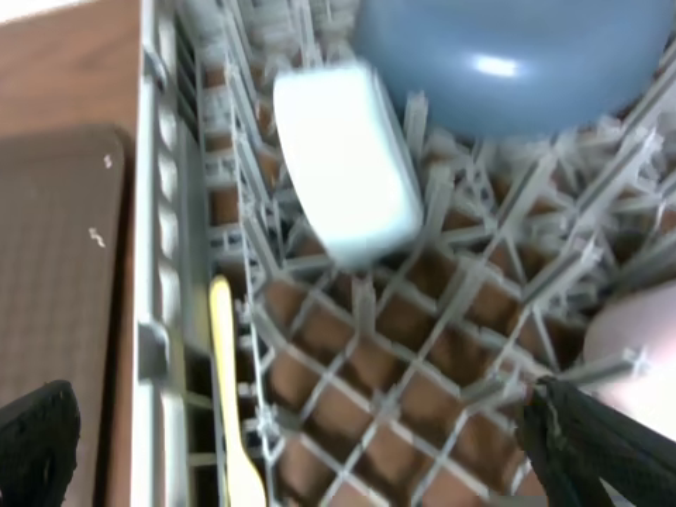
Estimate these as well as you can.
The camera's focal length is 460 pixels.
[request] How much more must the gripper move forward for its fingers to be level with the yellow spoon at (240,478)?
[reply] Around 110 mm.
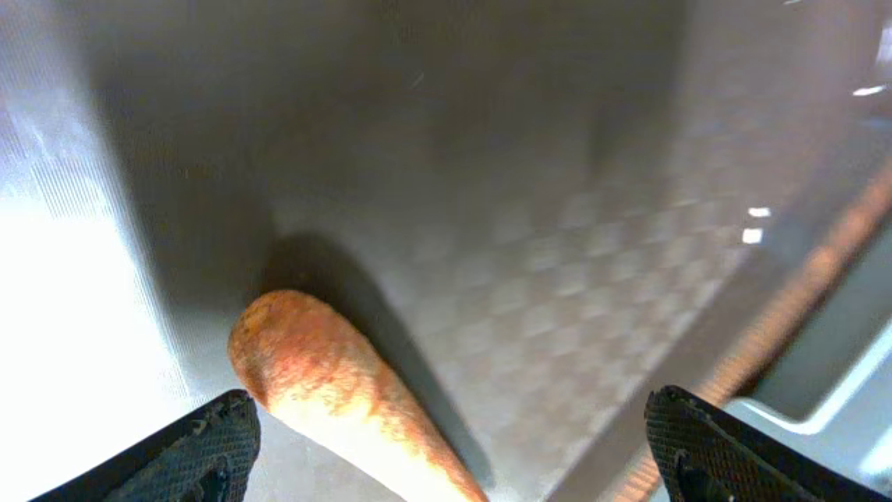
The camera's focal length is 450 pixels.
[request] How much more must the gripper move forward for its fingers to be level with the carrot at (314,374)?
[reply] Around 10 mm.
